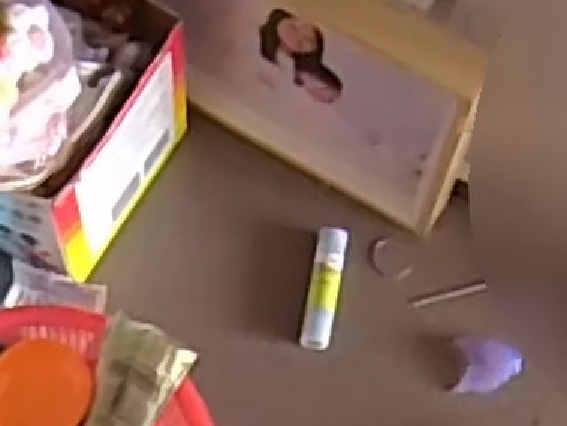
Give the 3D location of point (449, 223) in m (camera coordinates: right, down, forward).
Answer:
(0.099, 0.007, 0.698)

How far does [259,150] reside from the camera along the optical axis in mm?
708

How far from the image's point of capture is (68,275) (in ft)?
2.11

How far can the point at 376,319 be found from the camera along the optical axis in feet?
2.16

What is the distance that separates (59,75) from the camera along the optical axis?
571mm

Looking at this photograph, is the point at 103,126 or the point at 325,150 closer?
the point at 103,126

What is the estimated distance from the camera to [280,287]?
0.67 metres

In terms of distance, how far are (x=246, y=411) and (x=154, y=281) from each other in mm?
93

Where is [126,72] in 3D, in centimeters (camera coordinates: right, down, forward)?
(-8.3, -7.3, 61.6)

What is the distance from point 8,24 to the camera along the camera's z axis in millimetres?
546

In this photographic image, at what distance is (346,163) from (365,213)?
0.03 meters

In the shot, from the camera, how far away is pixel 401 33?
1.856 feet

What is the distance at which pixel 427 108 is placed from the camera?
64.1cm

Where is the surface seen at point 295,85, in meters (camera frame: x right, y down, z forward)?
(0.007, -0.072, 0.673)

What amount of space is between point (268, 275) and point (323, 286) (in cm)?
3.3

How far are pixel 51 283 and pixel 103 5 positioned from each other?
156 mm

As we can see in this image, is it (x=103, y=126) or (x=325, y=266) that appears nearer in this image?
(x=103, y=126)

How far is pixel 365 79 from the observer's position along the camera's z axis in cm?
65.5

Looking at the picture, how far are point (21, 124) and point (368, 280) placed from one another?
219mm

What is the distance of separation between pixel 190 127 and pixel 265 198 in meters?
0.07
